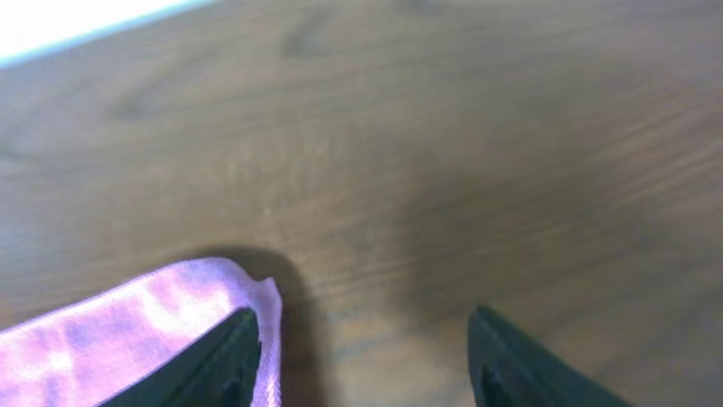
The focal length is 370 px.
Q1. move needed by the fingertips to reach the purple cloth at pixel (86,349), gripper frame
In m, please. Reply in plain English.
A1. 0.159 meters left, 0.095 meters down and 0.084 meters forward to get there.

